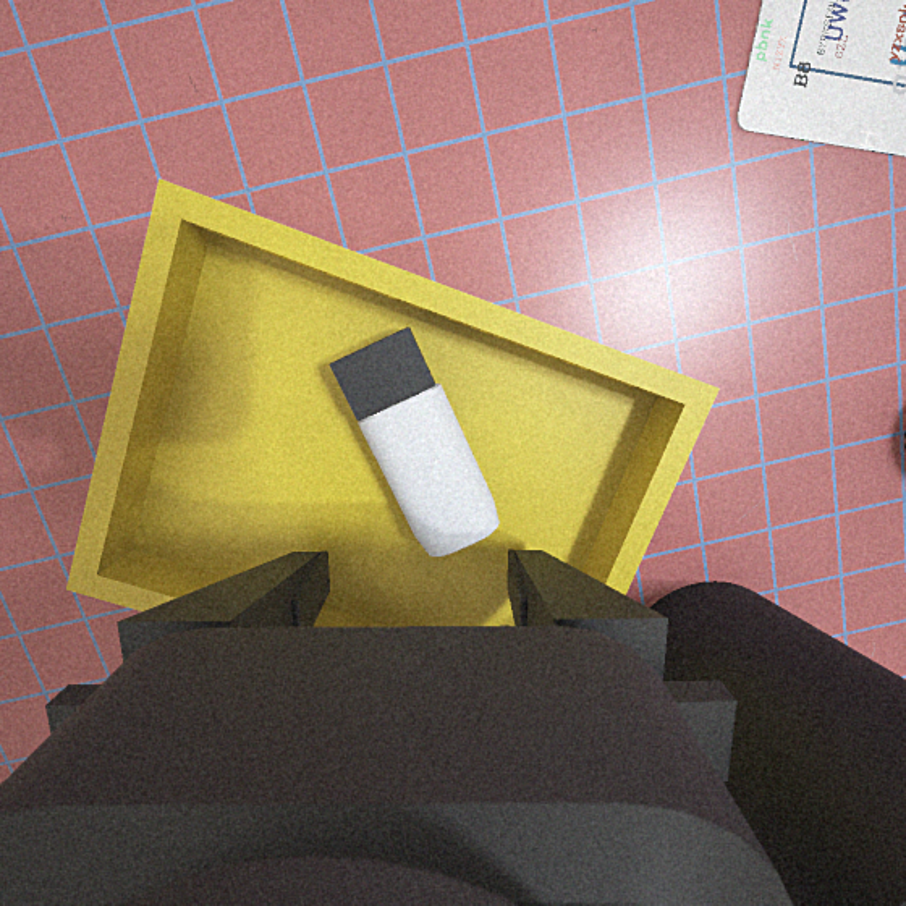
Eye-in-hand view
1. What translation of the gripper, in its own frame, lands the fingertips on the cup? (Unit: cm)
6.9 centimeters right, 0.7 centimeters down and 5.4 centimeters back, gripper frame.
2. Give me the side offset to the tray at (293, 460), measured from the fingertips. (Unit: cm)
Close to 3.2 centimeters left.
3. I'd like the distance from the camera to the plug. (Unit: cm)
12.5 centimeters, roughly.
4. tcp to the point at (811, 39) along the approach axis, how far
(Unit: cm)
About 1.0 centimeters.
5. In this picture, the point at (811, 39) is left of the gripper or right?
I'm going with right.
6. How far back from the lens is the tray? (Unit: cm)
The camera is 14.1 centimeters from the tray.
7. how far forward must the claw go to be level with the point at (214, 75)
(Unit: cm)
Roughly 0.6 centimeters ahead of the tips.
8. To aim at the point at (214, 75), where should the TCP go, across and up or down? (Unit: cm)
You'd go 4.5 centimeters left and 11.9 centimeters up.
